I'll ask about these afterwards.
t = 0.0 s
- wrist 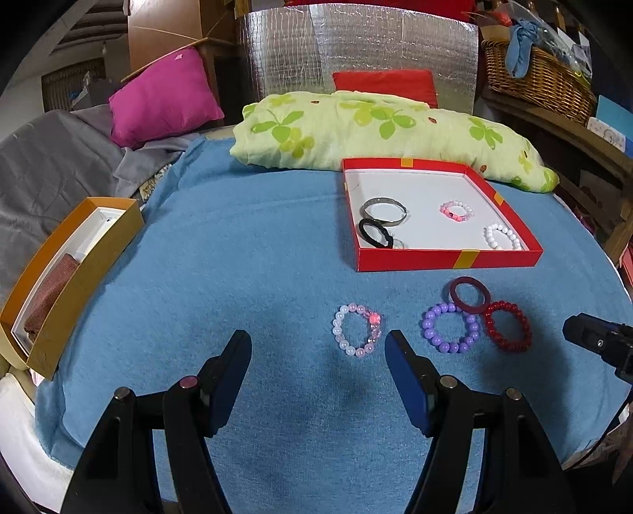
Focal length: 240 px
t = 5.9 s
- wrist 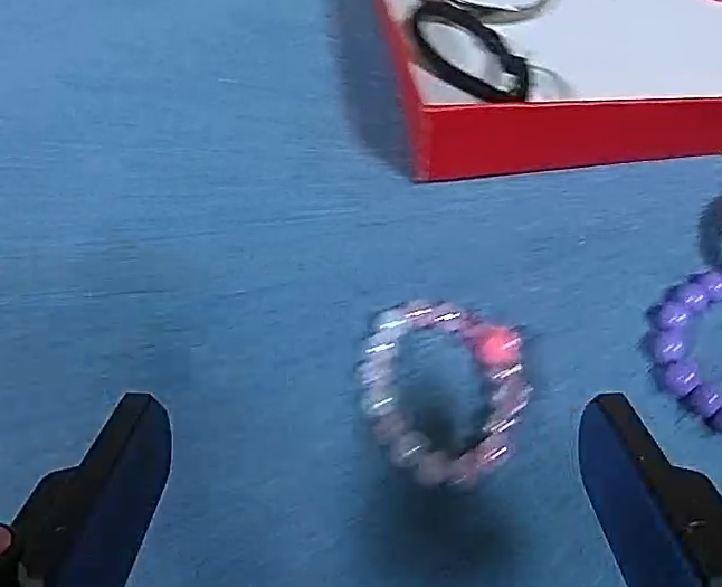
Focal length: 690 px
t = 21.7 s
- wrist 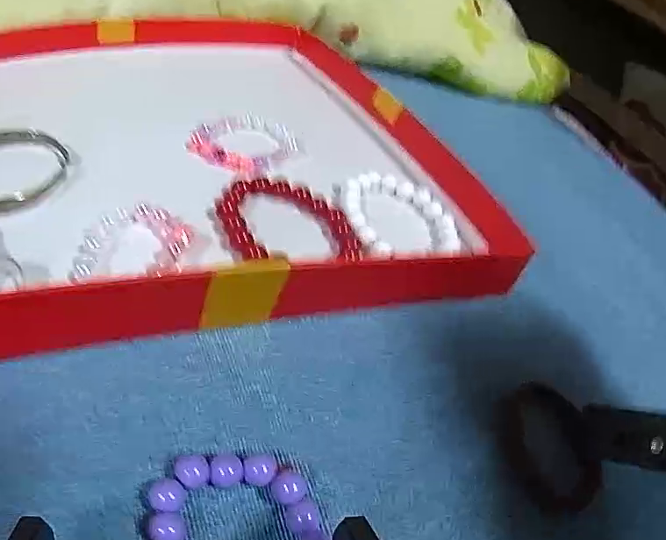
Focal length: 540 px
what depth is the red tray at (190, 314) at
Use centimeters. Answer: 17 cm, roughly.
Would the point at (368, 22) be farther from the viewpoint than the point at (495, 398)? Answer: yes
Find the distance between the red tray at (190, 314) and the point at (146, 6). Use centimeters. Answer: Around 28 cm.
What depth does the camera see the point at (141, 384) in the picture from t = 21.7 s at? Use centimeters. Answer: 15 cm.
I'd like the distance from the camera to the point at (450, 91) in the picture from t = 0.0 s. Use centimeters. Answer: Depth: 70 cm.
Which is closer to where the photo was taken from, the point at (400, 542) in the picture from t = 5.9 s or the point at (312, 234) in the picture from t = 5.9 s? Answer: The point at (400, 542) in the picture from t = 5.9 s is closest.
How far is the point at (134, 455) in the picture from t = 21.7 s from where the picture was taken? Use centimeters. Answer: Roughly 14 cm from the viewpoint.
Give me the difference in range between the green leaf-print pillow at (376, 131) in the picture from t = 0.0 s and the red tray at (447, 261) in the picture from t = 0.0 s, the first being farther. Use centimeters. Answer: Roughly 16 cm.
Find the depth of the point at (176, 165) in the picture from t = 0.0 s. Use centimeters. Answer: Roughly 49 cm from the viewpoint.
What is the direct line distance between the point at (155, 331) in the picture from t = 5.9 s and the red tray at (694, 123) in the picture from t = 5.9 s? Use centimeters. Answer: Close to 18 cm.
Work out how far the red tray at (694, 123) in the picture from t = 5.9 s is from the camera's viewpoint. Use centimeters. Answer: I'd say 20 cm.
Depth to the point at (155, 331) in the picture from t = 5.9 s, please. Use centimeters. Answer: The depth is 19 cm.
